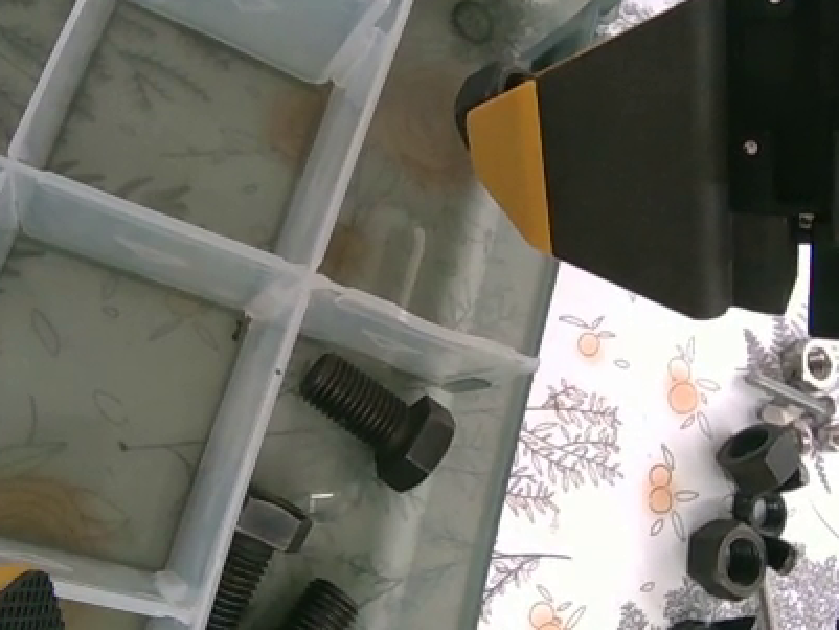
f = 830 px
If a spotlight sweeping sideways lit the black screw @ <411, 436> first and then the black nut @ <727, 555>, which way was it moving, left or right?
Answer:
Right.
If the arm slides the black screw @ <411, 436> to the left in the image, does that move it toward or away from the black nut @ <727, 555>?
Answer:
Away from.
Measuring distance in pixels from the image's bottom edge, which of the black nut @ <727, 555> or the black screw @ <411, 436> is closer?
Answer:
The black nut.
